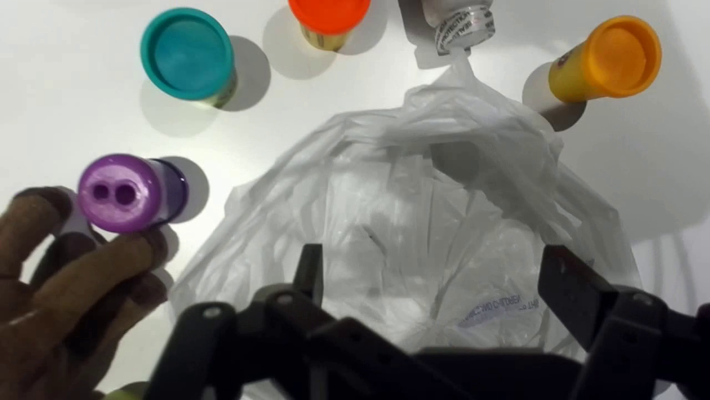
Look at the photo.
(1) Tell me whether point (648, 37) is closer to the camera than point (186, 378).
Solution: nope
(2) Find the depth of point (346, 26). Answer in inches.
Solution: Roughly 9.5 inches from the viewpoint.
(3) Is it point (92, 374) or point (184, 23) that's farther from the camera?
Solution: Probably point (92, 374).
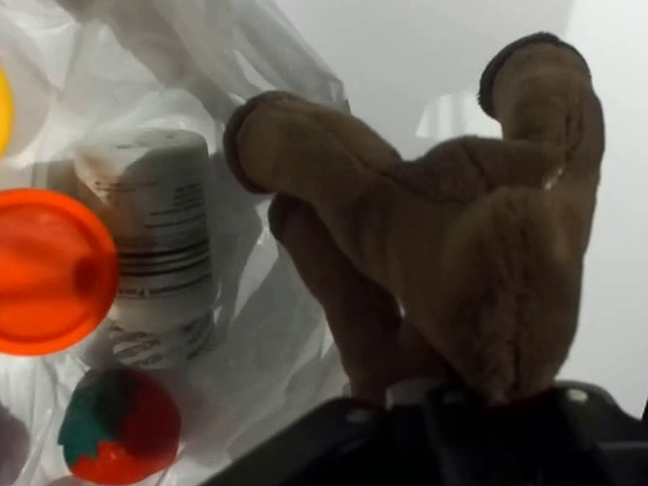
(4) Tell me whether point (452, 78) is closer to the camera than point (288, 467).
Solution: nope
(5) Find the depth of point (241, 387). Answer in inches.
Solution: Roughly 11.8 inches from the viewpoint.
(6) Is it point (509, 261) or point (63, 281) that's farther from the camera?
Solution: Probably point (63, 281).
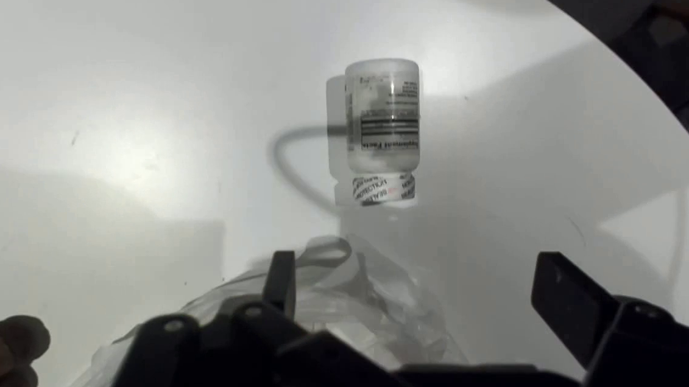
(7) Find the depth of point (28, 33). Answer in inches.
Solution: Roughly 10.8 inches from the viewpoint.
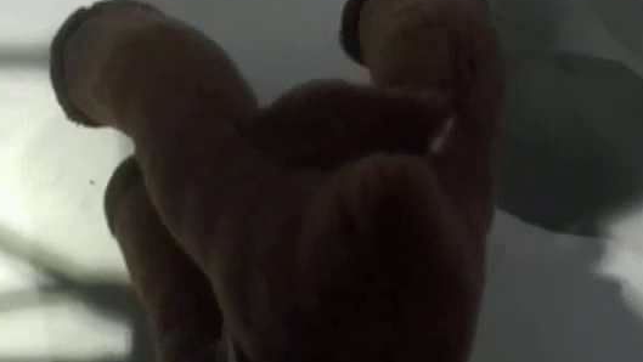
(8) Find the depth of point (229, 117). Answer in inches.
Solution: Roughly 6.5 inches from the viewpoint.
